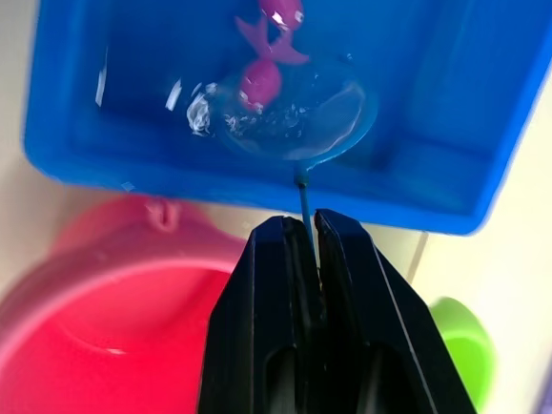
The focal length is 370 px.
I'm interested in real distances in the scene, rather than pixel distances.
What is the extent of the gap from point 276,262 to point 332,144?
11.5cm

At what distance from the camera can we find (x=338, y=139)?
176 mm

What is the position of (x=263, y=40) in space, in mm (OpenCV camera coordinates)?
(-6, -76, 168)

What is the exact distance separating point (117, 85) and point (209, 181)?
0.067 meters

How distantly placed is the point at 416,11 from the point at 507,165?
0.097m

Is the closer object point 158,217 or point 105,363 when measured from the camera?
point 158,217

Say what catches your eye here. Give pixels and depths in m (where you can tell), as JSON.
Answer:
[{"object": "net", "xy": [294, 122]}, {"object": "pink fish", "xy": [258, 83], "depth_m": 0.172}]

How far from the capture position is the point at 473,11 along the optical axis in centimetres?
19.5

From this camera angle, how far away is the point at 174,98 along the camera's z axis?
0.164m

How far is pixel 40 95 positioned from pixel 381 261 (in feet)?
0.336

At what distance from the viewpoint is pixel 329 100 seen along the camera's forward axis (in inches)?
7.16

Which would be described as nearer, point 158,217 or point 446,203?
point 158,217

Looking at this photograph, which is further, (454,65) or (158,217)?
(454,65)

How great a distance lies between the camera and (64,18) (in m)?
0.098

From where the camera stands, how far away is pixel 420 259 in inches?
10.72

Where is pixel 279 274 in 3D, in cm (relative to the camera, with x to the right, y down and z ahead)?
(0.1, 1.2, 6.7)

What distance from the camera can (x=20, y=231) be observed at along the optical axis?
0.170 metres

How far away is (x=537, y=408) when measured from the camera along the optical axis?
1.438 ft
